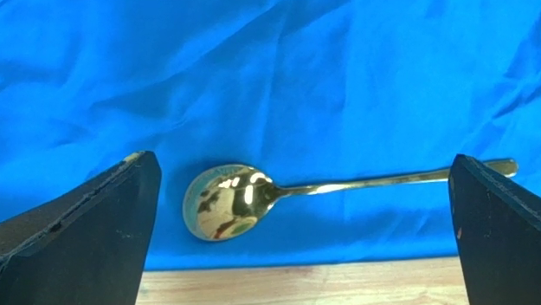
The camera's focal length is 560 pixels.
The segment joining the surface at (302, 21) and the surface at (94, 153) has a length of 134 mm.
The camera sees the surface at (94, 153) at a depth of 303 mm.
The distance between the lens and the surface at (395, 106) is 332 mm.
Looking through the camera, the surface at (499, 182) is about 117 mm away.
The camera is separated from the surface at (268, 160) by 322 mm.
Of the surface at (488, 297) and the surface at (203, 52), the one farther from the camera is the surface at (203, 52).
The range from the camera to the surface at (302, 21) is 314 mm.
